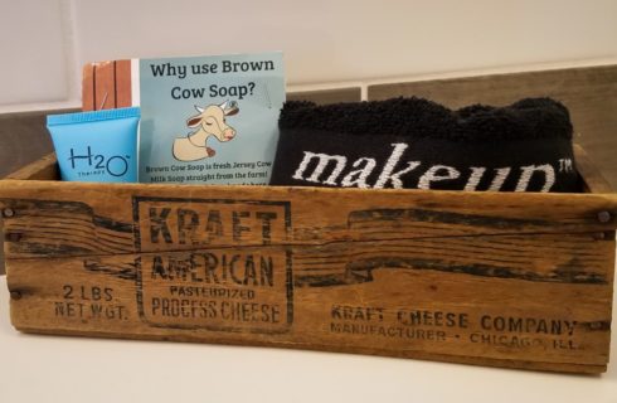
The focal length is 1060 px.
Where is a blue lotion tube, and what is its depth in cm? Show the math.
Pixel: (96, 145)
Endpoints: (52, 139), (136, 149)
Size in the image = sqrt((136 - 52)^2 + (149 - 139)^2) = 85 px
Real size: about 4.5 cm
Depth = focal length * real size / size in the image = 1060 * 4.5 / 85 = 56.1 cm
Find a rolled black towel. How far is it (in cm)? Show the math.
Pixel: (427, 145)
Endpoints: (278, 142), (571, 147)
Size in the image = sqrt((571 - 278)^2 + (147 - 142)^2) = 293 px
Real size: about 14.2 cm
Depth = focal length * real size / size in the image = 1060 * 14.2 / 293 = 51.4 cm
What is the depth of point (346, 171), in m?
0.531
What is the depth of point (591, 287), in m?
0.497
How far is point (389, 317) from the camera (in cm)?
51.7
